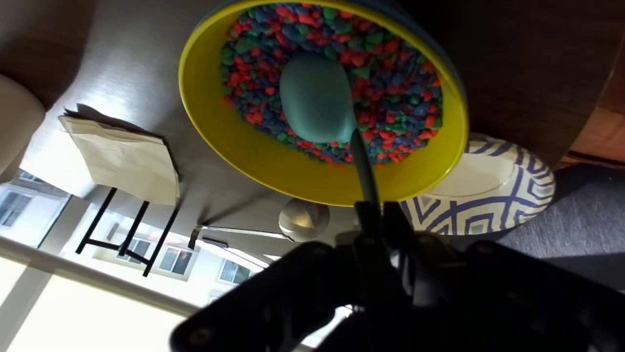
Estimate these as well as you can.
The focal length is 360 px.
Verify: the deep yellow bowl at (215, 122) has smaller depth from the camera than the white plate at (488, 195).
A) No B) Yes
B
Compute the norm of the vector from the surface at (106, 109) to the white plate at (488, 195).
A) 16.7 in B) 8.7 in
A
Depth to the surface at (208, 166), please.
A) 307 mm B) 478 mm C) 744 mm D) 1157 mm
B
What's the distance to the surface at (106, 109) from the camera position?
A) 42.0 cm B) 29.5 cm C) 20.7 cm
A
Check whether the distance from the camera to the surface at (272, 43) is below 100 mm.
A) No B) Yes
A
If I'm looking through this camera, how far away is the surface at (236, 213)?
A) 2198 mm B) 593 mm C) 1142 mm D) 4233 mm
B
